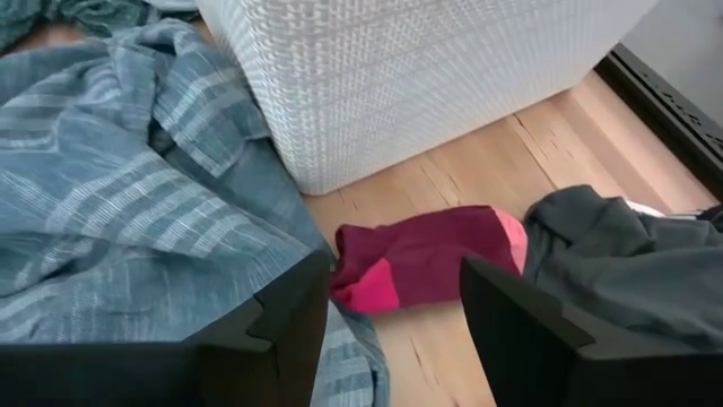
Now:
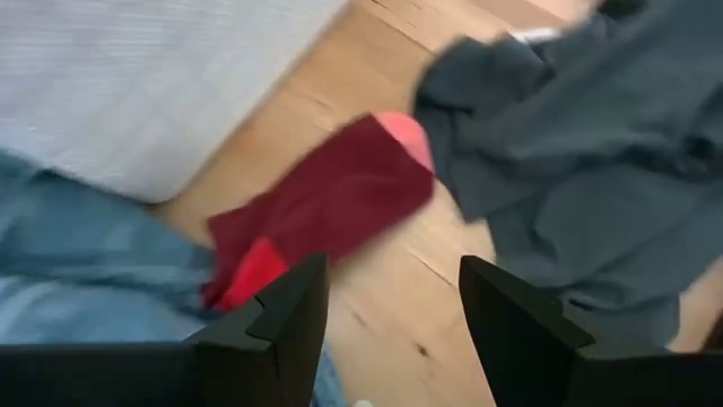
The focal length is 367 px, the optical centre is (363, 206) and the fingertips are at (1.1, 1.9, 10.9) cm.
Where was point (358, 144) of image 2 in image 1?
[473, 225]
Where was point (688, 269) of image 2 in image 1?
out of view
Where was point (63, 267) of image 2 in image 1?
[247, 211]
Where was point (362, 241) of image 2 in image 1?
[453, 299]
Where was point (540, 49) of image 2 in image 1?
[647, 223]
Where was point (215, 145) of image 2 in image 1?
[366, 174]
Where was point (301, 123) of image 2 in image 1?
[431, 189]
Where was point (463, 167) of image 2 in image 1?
[547, 281]
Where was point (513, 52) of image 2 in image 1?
[623, 215]
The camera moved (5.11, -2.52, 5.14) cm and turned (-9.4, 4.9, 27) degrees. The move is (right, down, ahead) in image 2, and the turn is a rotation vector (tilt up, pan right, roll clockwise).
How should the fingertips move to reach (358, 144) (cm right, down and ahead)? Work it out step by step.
Match in image 1: (473, 225)
Lens distortion: small
Corrected for the turn = (473, 225) rotated by (9.4, -4.9, -27) degrees = (425, 122)
Shift in x = 425 - 358 = 67 px
Pixels from centre = 425 - 363 = 62 px
Depth = (focal length · move right - pixels from centre · move ahead) / shift = (367 · 5.11 - 62 · 5.14) / 67 = (1875.37 - 318.68) / 67 = 1556.69 / 67 = 23.2 cm
Right of the camera = (x - centre x) · depth / focal length = (358 - 363) · 23.2 / 367 = -0.3 cm
Down from the camera = (y - centre y) · depth / focal length = (144 - 206) · 23.2 / 367 = -3.9 cm
From the fingertips = (right, down, depth) - fingertips = (-0.3, -3.9, 23.2) - (1.1, 1.9, 10.9) = (-1.4, -5.8, 12.3) cm
Would closing now pinch that exact spot? no
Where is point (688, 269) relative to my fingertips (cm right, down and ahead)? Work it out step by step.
Match in image 1: out of view, so can't triangulate
Estimated depth ≈ 19.2 cm
Right of the camera ≈ 17.2 cm
Down from the camera ≈ 3.3 cm
From the fingertips = (right, down, depth) - fingertips = (17.2, 3.3, 19.2) - (1.1, 1.9, 10.9) = (16.1, 1.4, 8.3) cm
Would closing now pinch that exact spot? no
